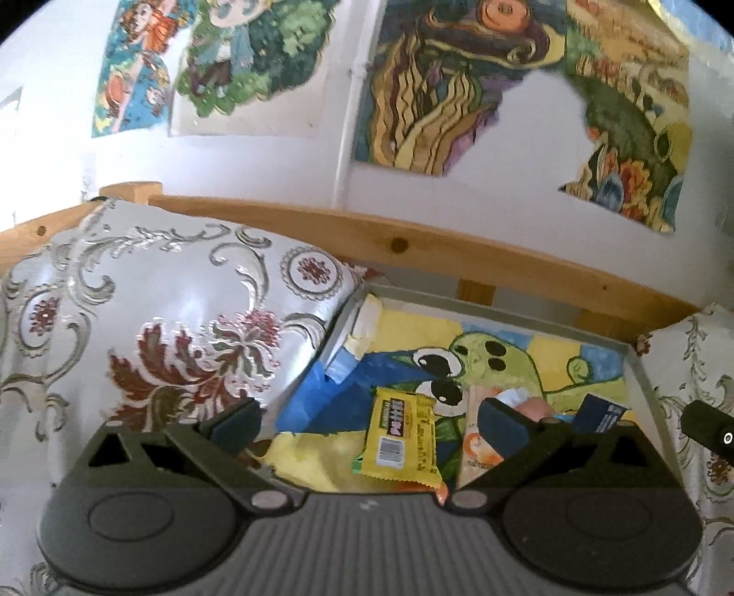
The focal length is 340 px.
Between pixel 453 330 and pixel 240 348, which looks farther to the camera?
pixel 453 330

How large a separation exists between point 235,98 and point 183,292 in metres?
0.33

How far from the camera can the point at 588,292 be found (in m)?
0.38

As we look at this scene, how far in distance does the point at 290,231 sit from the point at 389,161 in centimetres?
16.0

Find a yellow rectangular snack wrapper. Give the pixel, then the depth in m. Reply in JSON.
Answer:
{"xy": [402, 440], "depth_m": 0.223}

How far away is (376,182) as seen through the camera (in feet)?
1.41

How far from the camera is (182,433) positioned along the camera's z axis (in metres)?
0.08

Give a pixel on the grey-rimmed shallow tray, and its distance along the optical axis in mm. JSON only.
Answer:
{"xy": [645, 381], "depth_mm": 292}

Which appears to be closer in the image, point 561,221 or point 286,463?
point 286,463

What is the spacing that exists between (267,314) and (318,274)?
77mm

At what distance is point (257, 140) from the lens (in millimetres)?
420

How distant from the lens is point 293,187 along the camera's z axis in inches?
17.47

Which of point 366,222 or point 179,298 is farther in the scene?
point 366,222

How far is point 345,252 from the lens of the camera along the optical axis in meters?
0.41

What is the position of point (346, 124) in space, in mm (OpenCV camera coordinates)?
(-32, -258, 399)

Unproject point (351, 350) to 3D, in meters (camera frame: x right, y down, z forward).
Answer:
(-0.019, 0.031, 0.328)

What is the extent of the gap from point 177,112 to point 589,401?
0.67 meters

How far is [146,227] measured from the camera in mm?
273

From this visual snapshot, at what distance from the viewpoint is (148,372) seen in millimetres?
216
